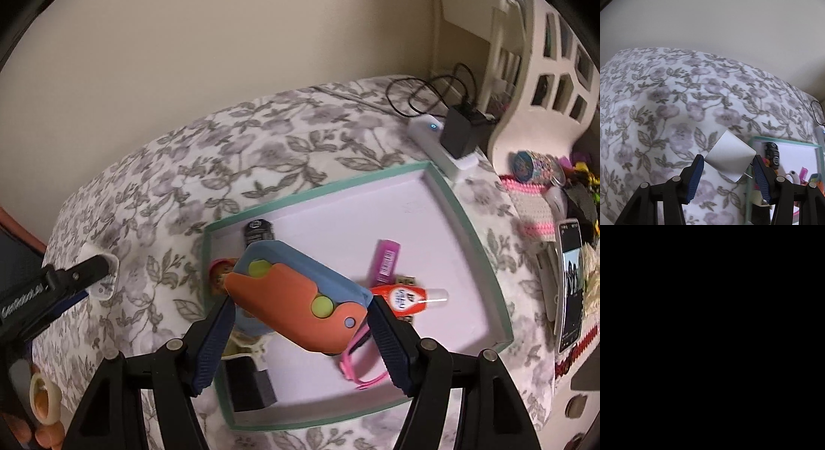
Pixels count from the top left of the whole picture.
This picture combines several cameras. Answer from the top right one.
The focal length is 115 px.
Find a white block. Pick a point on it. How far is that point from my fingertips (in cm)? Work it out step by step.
Where the fingertips would meet: pixel (726, 156), depth: about 13.1 cm
White block: pixel (731, 157), depth: about 11.2 cm
Forward = object depth - fingertip depth = 11.2 - 13.1 = -1.9 cm
Right of the fingertips: about 0.5 cm
Down from the fingertips: about -0.4 cm
Distance = sqrt(forward^2 + right^2 + down^2) = sqrt((-1.9)^2 + 0.5^2 + (-0.4)^2) = 2.0 cm
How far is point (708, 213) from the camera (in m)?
0.187
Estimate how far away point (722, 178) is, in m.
0.230
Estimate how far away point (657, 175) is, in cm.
19.6
